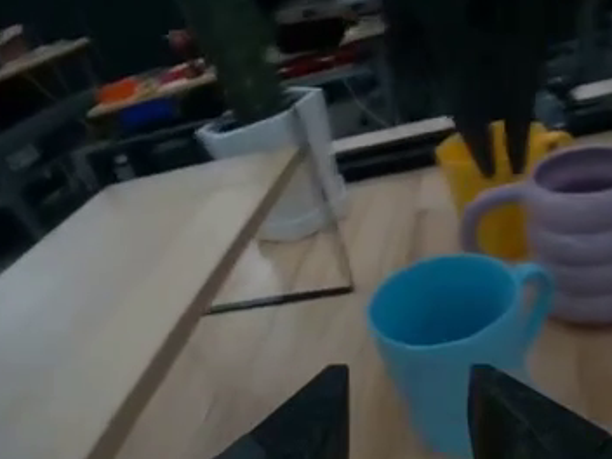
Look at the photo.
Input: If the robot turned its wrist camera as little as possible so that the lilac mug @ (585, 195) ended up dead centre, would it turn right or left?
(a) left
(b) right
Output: (b)
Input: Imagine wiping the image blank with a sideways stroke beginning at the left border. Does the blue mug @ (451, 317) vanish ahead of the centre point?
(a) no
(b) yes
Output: (a)
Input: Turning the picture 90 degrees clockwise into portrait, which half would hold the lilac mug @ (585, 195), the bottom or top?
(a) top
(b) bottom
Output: (b)
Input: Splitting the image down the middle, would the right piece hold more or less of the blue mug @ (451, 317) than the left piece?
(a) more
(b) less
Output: (a)
